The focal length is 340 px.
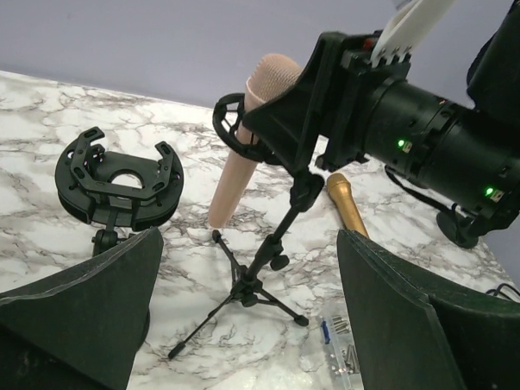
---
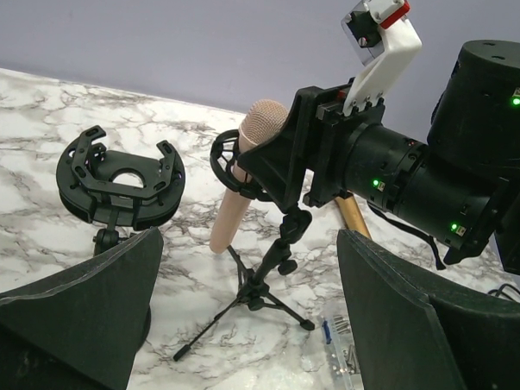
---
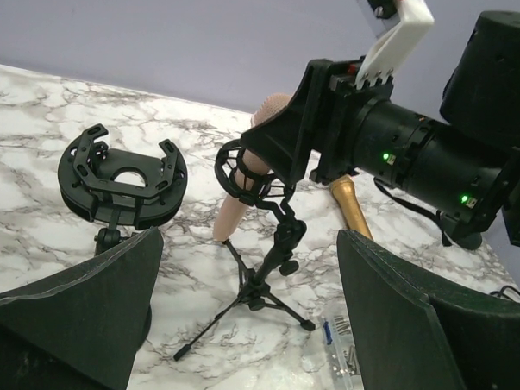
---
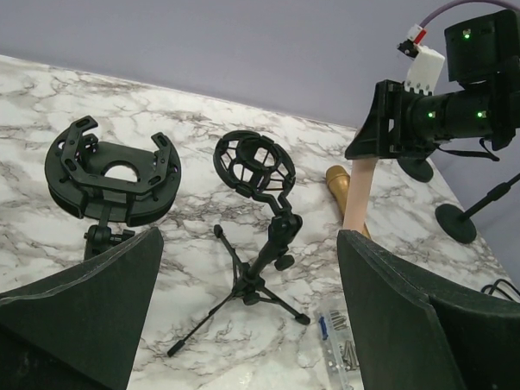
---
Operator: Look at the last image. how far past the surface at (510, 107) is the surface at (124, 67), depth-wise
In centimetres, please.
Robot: 33.0 centimetres
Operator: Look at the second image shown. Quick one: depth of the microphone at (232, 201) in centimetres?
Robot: 38.9 centimetres
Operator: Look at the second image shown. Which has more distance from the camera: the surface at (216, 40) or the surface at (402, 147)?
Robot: the surface at (216, 40)
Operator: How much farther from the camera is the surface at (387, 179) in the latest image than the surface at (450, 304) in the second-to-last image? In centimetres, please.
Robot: 75.4 centimetres
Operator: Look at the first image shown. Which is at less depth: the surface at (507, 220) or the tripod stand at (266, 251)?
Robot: the surface at (507, 220)
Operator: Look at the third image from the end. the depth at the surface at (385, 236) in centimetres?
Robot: 69.2 centimetres
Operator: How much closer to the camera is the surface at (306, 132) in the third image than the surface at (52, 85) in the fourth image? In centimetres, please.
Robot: 33.5 centimetres
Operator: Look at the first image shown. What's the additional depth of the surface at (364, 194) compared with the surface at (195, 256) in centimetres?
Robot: 26.4 centimetres
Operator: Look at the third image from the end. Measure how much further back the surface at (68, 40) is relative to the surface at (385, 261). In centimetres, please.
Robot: 50.7 centimetres
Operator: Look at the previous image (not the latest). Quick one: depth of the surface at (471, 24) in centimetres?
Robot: 73.6 centimetres
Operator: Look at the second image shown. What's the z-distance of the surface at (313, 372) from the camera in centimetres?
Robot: 45.2 centimetres
